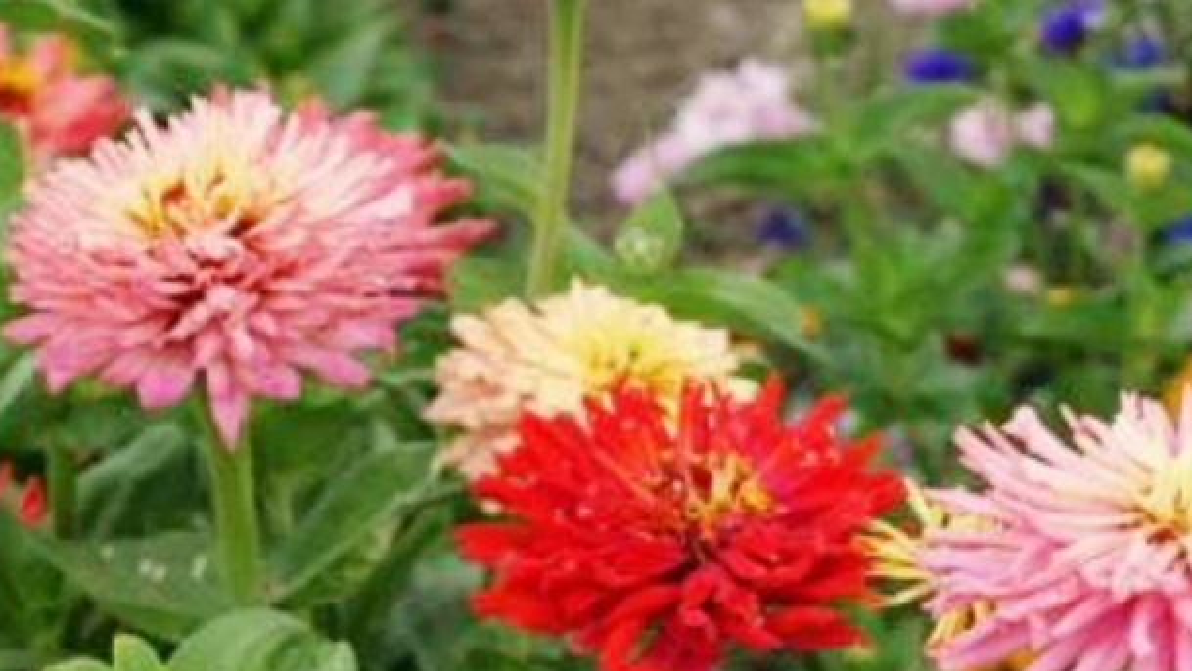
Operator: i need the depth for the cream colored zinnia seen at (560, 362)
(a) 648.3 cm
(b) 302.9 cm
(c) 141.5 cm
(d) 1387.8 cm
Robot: c
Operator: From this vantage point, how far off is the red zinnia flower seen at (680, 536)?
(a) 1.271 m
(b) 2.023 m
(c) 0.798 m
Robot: a
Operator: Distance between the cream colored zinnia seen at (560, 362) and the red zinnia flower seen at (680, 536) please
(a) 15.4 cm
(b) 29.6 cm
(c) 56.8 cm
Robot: a
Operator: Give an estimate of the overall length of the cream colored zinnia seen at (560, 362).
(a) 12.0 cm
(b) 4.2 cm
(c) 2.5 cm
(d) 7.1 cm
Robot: d
